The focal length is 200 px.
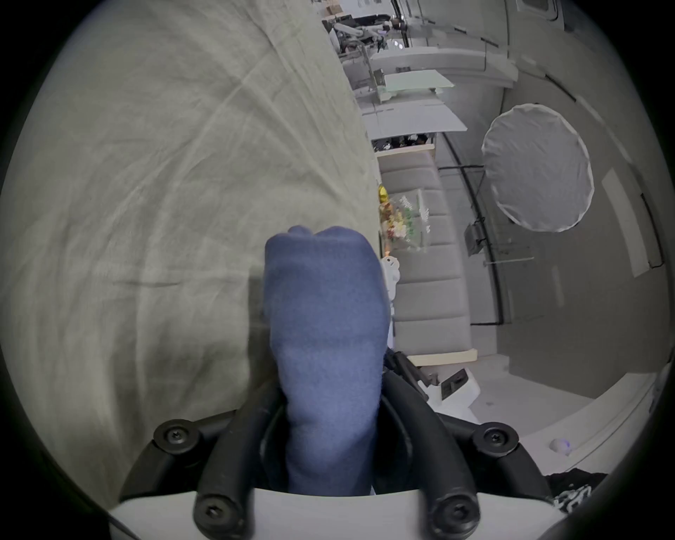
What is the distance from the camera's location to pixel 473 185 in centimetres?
609.5

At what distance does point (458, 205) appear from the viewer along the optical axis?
6284 millimetres

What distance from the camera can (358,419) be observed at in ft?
0.201

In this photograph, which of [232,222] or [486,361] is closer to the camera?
[232,222]

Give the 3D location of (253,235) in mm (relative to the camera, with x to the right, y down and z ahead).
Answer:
(-44, -19, 99)

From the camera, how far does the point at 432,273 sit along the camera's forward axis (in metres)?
0.817

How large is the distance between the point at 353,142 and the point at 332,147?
0.772 feet

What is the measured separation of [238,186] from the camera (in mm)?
87

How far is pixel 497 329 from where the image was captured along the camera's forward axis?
4.697m

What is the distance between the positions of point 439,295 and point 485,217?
22.668 feet

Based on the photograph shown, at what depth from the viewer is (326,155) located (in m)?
0.220

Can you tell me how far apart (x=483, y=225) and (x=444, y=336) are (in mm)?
6725

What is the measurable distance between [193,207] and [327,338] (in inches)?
2.81

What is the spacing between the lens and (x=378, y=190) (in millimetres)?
853

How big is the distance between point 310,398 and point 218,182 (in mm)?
97

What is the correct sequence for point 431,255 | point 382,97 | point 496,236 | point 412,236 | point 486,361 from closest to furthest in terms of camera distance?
point 412,236, point 431,255, point 382,97, point 486,361, point 496,236

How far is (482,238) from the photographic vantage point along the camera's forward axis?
17.301 feet

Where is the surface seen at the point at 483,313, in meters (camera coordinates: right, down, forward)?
(4.354, 1.273, 4.900)

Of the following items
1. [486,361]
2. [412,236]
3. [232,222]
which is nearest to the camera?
[232,222]

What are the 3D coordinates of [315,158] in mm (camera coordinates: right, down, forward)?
(-23, -116, 184)

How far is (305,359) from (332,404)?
1.9 centimetres

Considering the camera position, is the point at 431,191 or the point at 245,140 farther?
the point at 431,191

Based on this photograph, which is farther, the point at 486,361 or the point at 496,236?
the point at 496,236
